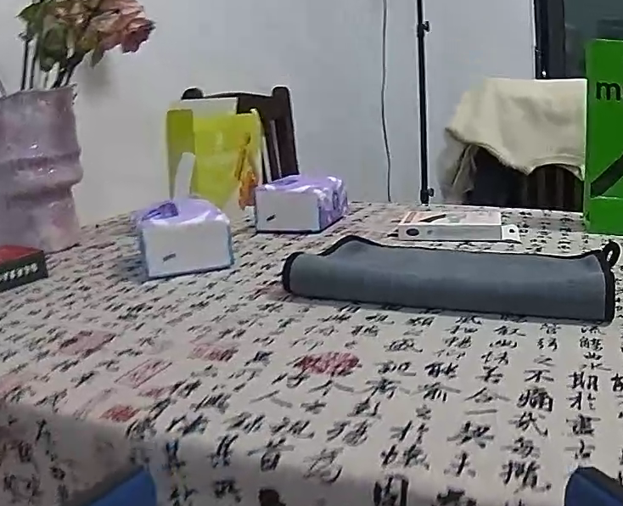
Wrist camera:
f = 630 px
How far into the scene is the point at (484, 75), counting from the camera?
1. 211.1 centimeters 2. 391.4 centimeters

1.

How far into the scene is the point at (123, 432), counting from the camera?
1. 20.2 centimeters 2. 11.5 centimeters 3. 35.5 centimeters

3.

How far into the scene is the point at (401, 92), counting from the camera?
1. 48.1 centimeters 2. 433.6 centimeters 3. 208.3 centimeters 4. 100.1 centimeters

3.

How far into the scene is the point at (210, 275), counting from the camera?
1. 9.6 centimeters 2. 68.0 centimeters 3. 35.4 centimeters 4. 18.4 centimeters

2.

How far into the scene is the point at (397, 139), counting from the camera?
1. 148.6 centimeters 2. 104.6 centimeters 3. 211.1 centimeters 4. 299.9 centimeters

3.

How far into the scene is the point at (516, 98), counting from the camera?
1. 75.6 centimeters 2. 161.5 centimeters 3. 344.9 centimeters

2.

